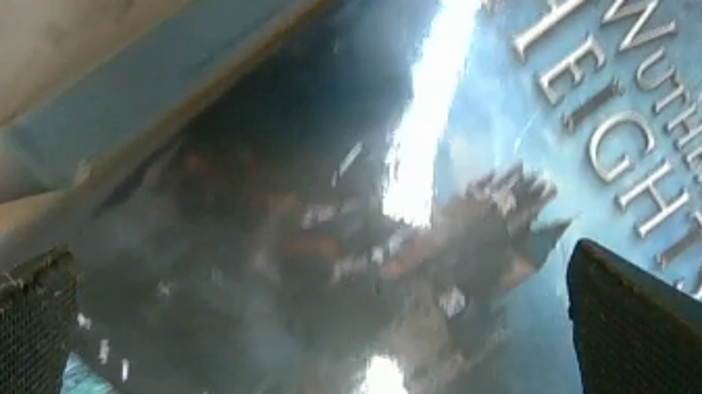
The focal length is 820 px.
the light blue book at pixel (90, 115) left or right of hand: left
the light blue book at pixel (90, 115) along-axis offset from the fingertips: 9.5 cm
